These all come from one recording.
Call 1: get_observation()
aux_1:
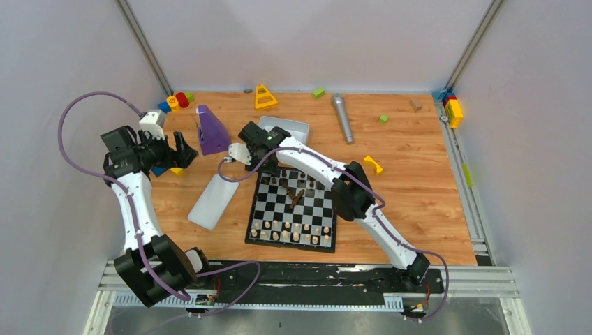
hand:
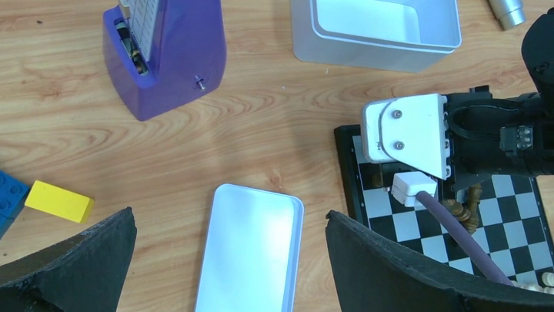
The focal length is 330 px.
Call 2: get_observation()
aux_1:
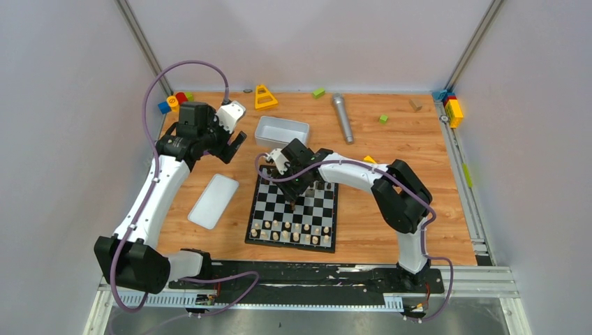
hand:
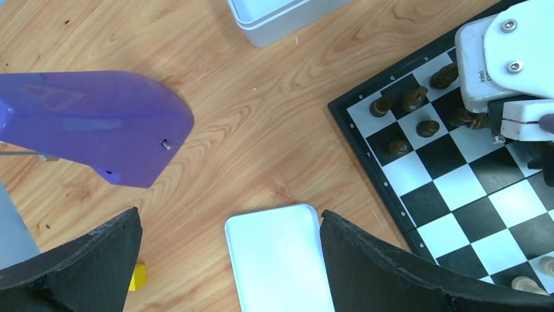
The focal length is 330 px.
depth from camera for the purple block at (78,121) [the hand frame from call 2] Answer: I'd say 24.7 cm.
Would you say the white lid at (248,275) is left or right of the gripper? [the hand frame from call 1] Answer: Right, judging by the image.
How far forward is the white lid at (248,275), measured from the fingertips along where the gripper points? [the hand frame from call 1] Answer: Roughly 6.0 cm ahead of the tips.
